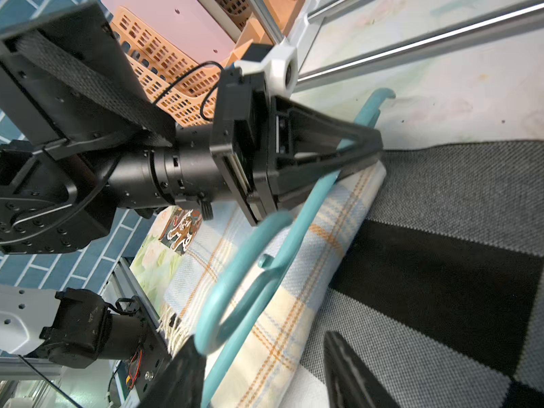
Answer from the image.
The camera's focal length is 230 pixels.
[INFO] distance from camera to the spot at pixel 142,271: 49.5 centimetres
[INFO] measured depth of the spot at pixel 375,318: 19.5 centimetres
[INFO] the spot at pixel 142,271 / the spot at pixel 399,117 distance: 54.5 centimetres
